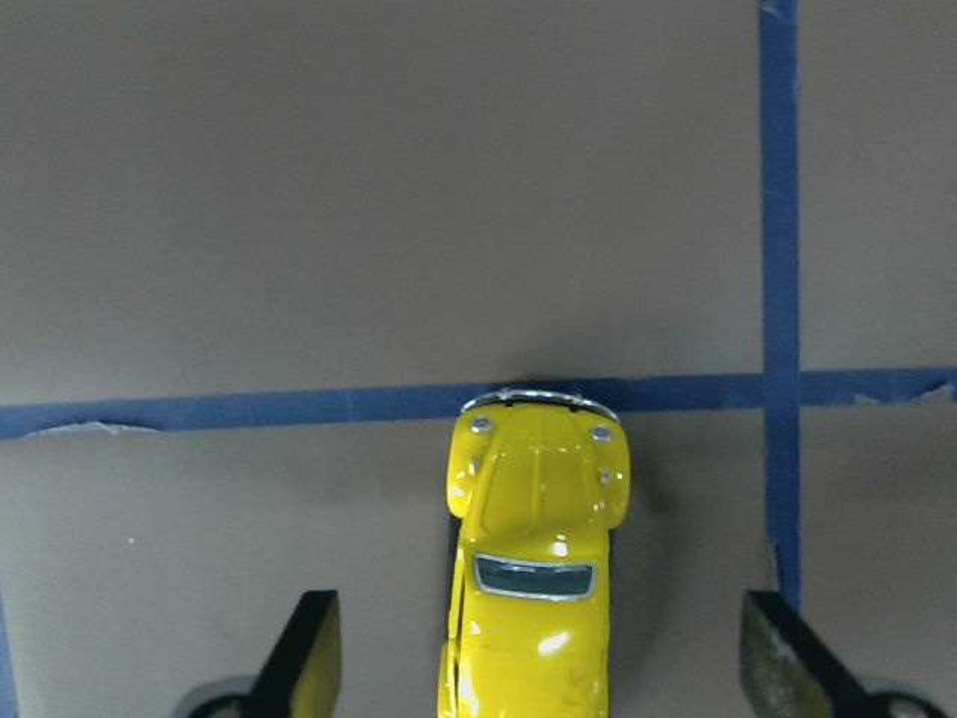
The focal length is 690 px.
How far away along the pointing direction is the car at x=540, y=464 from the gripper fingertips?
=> 0.3 in
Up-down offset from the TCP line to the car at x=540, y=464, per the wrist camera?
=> Up 1.3 in
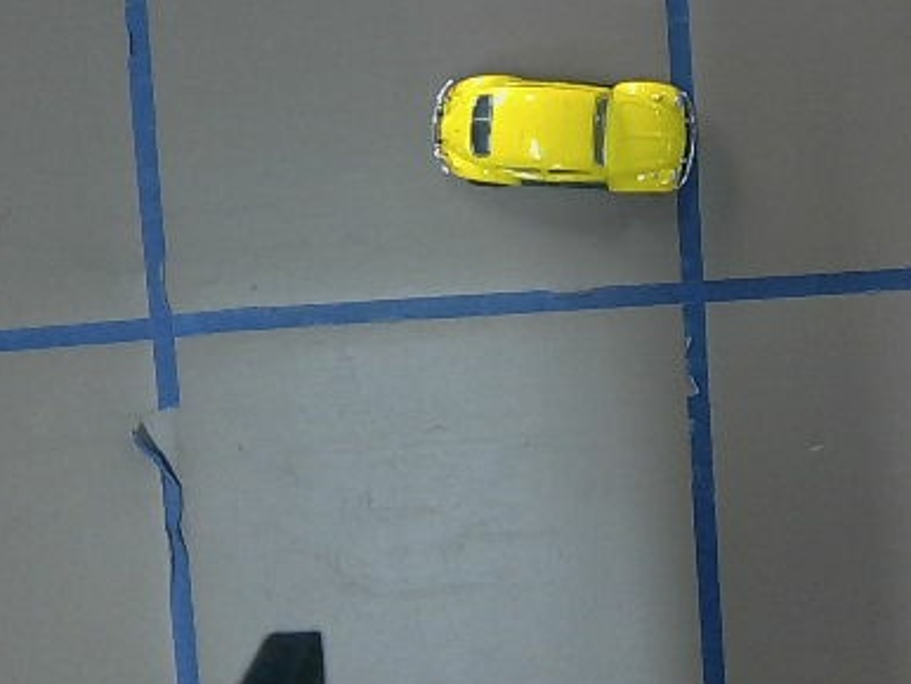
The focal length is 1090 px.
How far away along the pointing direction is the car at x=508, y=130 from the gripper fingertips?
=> 11.9 in
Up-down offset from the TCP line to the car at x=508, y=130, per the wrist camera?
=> Up 3.2 in
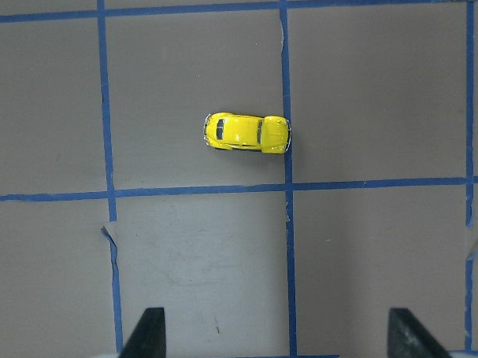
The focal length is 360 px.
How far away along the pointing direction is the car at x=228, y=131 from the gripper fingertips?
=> 11.9 in
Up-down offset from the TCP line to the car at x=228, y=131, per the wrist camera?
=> Up 3.7 in
